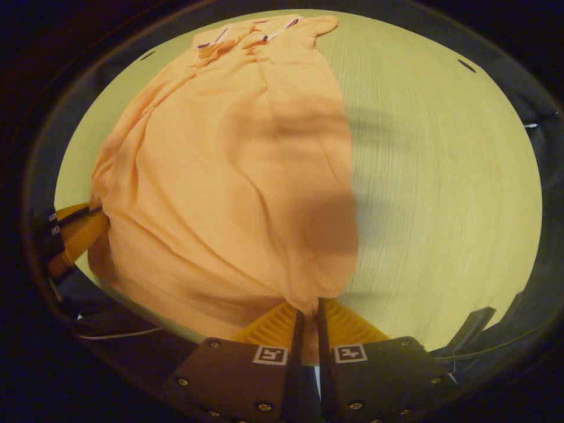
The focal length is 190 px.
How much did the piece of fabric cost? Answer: The photo doesn't show what the fabric cost, so I can't tell.
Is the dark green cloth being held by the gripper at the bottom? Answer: The cloth at the bottom gripper is actually a peachy orange, not dark green.
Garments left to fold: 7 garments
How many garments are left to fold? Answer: 7 garments
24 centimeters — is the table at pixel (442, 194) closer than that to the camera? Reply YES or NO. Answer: YES
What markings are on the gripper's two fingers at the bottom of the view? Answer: Each one has a small black and white square marker on it.
